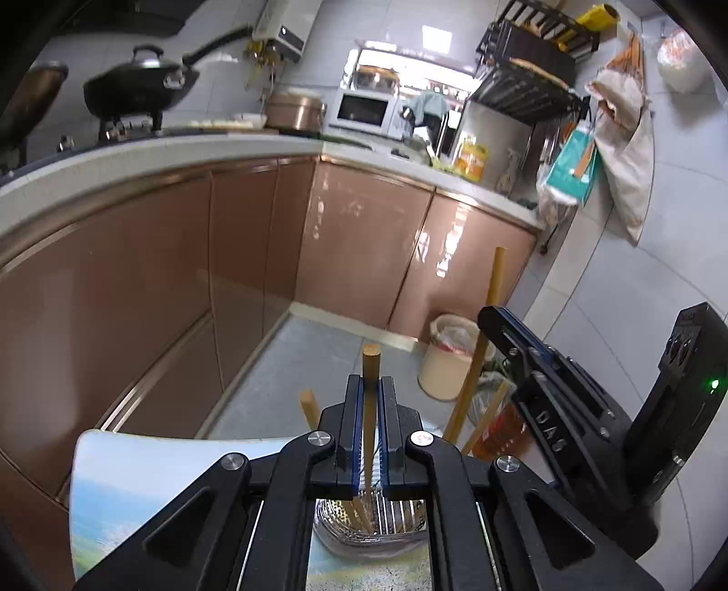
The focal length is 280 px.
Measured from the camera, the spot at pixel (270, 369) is 40.2 in away.
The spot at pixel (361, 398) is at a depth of 4.1 in.
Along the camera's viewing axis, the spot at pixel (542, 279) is 33.8 in out.
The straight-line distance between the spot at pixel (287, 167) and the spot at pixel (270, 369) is 28.7 in.
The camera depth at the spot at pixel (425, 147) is 47.4 in.
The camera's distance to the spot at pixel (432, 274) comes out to 43.1 in.
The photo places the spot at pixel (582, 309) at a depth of 29.8 in.
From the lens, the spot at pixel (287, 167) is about 28.4 in away.
